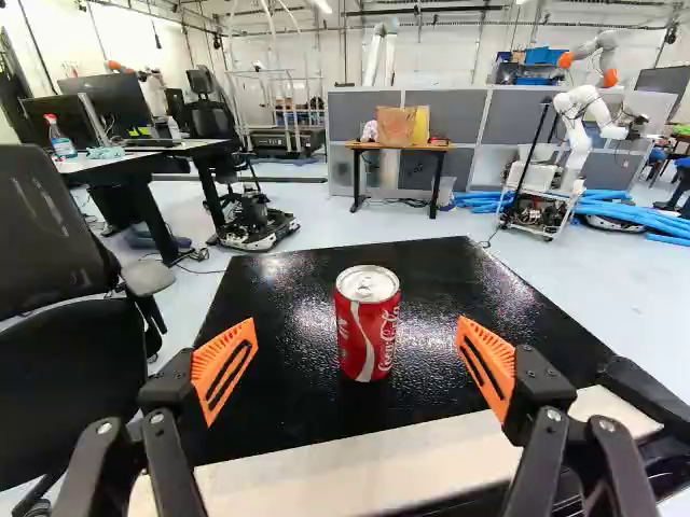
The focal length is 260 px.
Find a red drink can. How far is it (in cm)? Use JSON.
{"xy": [369, 330], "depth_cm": 21.1}
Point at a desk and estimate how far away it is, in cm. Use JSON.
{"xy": [141, 161], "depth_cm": 147.2}
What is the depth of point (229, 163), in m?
2.635
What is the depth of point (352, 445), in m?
0.203
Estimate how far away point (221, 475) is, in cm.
18.5
